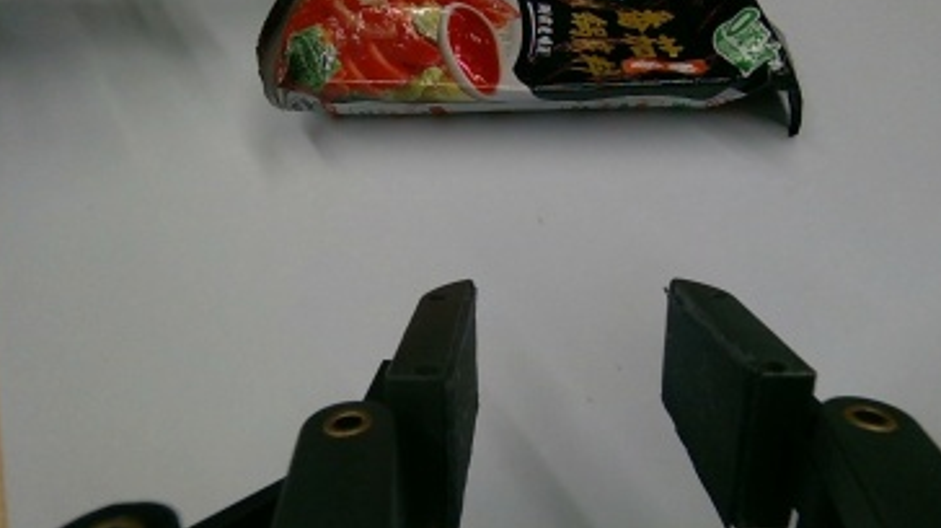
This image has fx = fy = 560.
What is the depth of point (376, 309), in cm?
17.9
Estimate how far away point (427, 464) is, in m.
0.07
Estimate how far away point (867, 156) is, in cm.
21.2
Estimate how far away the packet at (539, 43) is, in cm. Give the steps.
True size: about 20.1 cm
Endpoints: (262, 31), (789, 55)
Size in the image = sqrt((789 - 262)^2 + (55 - 31)^2) = 528 px
Distance from the camera = focal length * true size / size in the image = 560 * 20.1 / 528 = 21.3 cm
